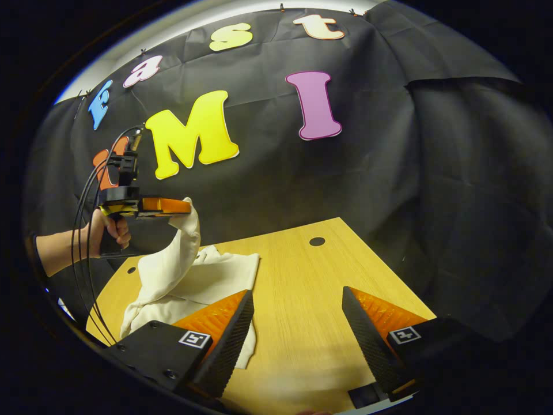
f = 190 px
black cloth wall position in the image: (x=387, y=190)
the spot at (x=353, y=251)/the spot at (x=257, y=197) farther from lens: the spot at (x=257, y=197)
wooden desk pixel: (x=307, y=311)
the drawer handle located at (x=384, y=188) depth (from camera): no drawer handle in this image
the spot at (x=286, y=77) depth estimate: 55.3 cm
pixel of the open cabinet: not in the image
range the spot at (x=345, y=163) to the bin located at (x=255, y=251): bin not visible
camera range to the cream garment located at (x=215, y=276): 55.7 cm
